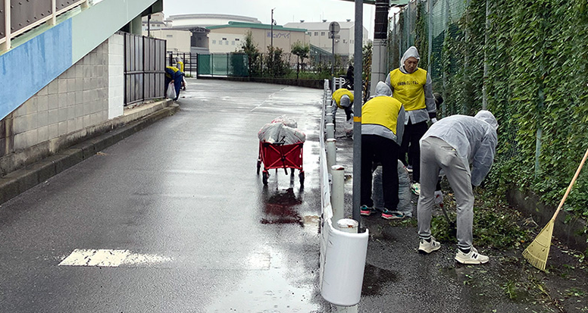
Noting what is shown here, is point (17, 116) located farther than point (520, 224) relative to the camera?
Yes

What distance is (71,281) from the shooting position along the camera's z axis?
5425 mm

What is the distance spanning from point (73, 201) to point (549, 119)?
5623 mm

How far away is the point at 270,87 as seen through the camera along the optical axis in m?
34.3

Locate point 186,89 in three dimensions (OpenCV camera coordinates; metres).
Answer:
(-4.81, -3.03, 29.78)

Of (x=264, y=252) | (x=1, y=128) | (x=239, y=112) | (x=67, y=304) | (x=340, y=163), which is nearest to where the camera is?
(x=67, y=304)

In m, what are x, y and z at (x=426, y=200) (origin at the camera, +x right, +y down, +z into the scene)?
(1.26, 0.42, 6.28)

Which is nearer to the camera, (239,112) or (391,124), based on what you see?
(391,124)

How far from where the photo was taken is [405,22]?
54.0ft

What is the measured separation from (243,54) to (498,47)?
34.1m

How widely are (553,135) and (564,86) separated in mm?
562

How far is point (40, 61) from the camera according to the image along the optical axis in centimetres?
954

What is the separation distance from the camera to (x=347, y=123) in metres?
14.8

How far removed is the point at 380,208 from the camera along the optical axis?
7817 millimetres

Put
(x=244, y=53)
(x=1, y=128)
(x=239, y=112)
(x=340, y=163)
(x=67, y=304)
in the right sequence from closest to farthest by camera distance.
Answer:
(x=67, y=304), (x=1, y=128), (x=340, y=163), (x=239, y=112), (x=244, y=53)

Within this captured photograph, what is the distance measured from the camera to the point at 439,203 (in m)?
6.63

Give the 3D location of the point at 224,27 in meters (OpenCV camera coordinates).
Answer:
(-7.70, -14.31, 73.67)

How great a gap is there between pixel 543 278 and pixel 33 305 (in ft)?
13.4

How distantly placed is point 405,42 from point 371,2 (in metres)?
17.8

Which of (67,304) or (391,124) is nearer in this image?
(67,304)

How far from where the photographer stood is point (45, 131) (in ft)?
32.5

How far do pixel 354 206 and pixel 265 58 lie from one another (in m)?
35.4

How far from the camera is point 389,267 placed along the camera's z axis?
5.93 m
